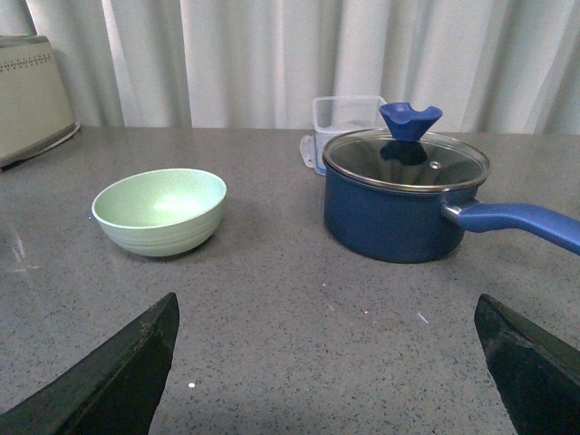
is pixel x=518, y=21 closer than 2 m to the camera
yep
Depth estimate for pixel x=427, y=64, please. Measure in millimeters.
686
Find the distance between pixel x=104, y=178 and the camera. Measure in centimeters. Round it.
55
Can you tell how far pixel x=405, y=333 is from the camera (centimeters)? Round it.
28
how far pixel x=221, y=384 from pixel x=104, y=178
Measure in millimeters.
427
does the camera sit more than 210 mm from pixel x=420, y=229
yep
